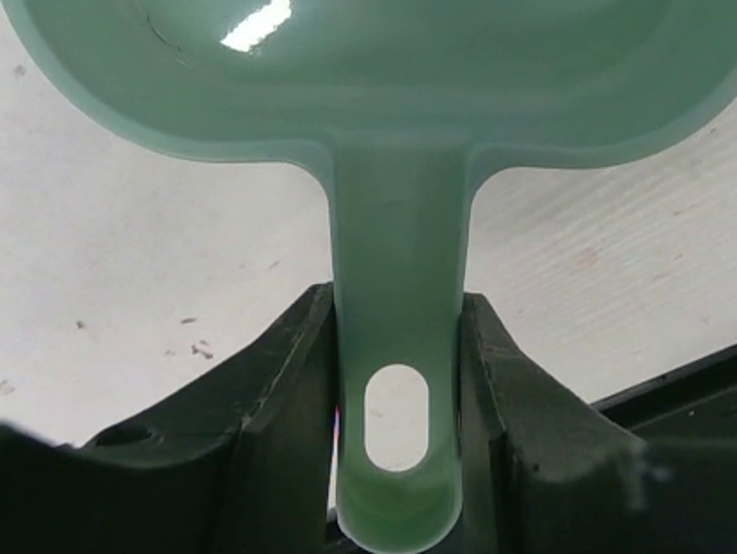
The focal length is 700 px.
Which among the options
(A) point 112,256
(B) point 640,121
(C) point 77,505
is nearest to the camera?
(C) point 77,505

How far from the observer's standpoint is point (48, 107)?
19.5cm

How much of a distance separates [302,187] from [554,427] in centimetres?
14.2

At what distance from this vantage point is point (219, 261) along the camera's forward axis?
0.230 meters

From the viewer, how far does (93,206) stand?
218mm

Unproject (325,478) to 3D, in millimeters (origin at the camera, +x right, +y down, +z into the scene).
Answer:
(-7, 35, 125)

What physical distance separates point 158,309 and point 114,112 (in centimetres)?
11.0

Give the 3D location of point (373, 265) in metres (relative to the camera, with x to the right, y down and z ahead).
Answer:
(0.001, -0.002, 0.135)

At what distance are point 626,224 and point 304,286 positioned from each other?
0.344 feet

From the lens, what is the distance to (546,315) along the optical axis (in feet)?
0.773

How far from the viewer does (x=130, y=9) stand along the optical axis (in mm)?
156

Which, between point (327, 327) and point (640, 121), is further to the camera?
point (640, 121)

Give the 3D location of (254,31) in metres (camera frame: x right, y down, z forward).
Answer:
(-0.026, -0.057, 0.159)

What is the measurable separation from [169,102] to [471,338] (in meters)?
0.088

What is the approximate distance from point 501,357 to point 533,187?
10.9 centimetres

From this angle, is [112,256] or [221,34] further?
[112,256]

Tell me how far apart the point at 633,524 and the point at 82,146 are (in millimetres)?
202

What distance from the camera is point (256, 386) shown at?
0.311 feet

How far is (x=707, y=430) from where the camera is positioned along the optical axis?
0.272 metres

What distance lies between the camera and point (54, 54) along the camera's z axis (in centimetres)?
14.8

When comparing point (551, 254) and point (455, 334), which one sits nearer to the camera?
point (455, 334)

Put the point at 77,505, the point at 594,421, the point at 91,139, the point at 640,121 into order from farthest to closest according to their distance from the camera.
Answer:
1. the point at 91,139
2. the point at 640,121
3. the point at 594,421
4. the point at 77,505

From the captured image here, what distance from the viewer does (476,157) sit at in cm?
13.5
